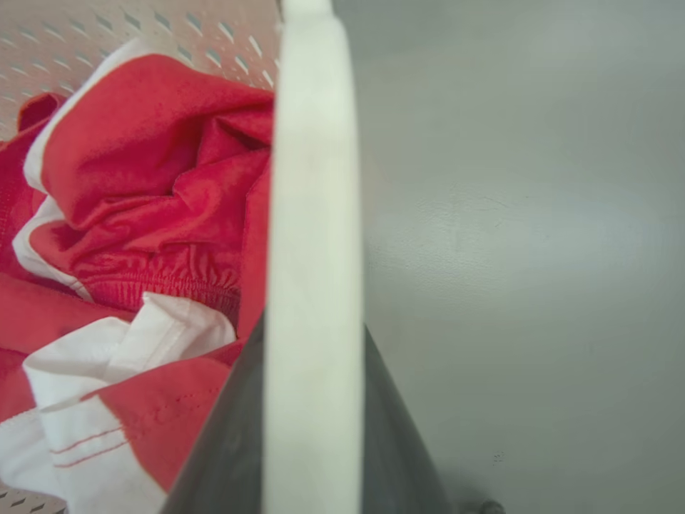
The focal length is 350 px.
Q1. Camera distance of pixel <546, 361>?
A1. Approximately 26.6 centimeters.

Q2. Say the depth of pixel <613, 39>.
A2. Approximately 29.8 centimeters.

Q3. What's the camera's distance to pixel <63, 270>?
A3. Approximately 12.9 centimeters.

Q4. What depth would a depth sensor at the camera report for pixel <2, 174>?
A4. Approximately 14.4 centimeters.

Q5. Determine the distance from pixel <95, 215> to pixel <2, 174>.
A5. Approximately 6.5 centimeters.

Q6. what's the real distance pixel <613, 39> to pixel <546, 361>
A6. Approximately 26.7 centimeters.

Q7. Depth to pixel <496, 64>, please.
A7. Approximately 31.4 centimeters.

